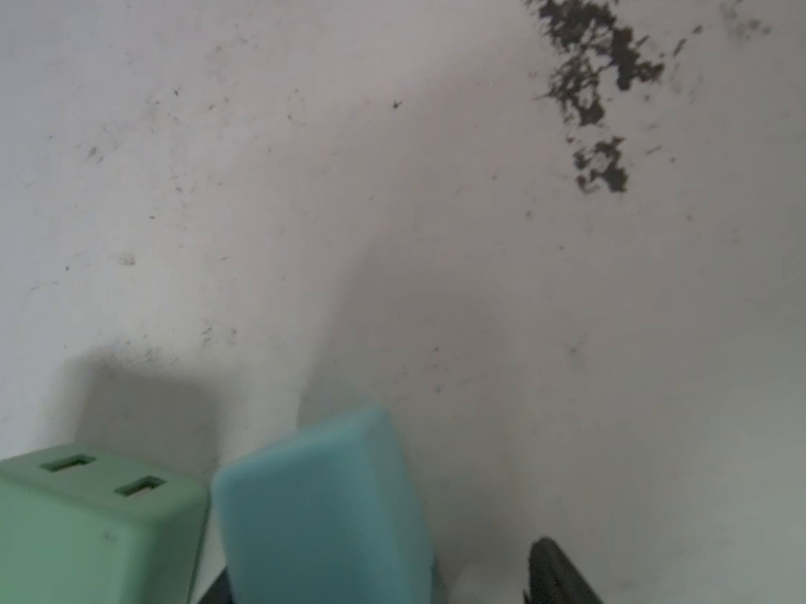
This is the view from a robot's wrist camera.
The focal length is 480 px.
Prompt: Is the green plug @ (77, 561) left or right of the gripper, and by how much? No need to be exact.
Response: Left by 6 centimeters.

